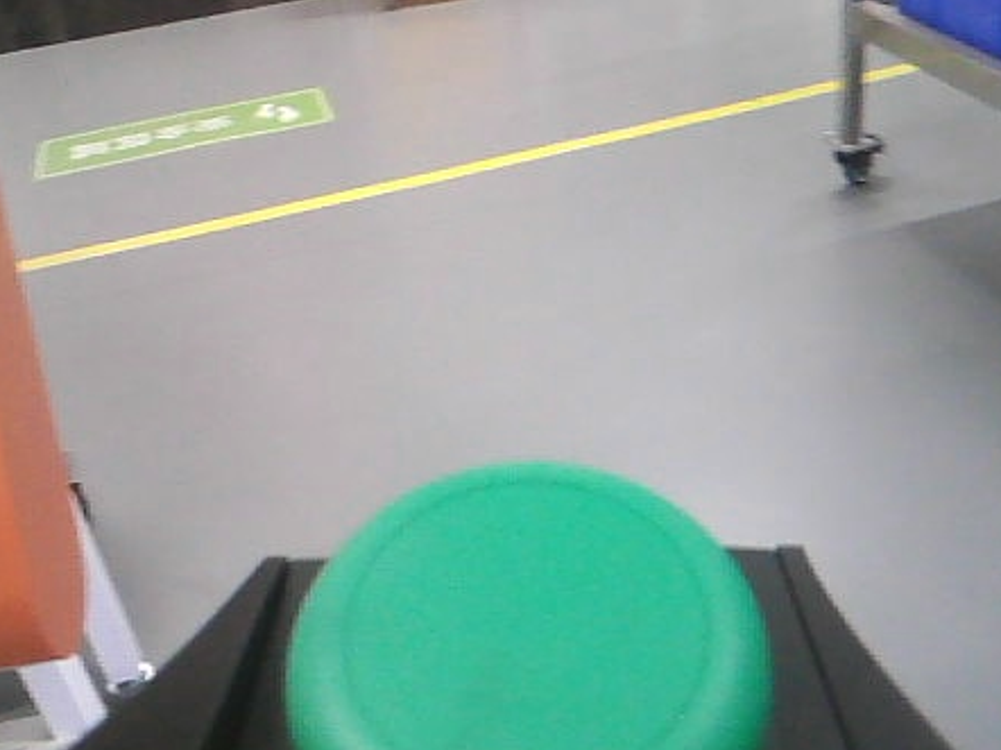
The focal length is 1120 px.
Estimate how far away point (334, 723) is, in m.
0.078
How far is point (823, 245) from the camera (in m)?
2.185
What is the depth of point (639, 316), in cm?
205.3
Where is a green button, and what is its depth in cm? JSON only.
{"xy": [528, 676], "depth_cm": 8.1}
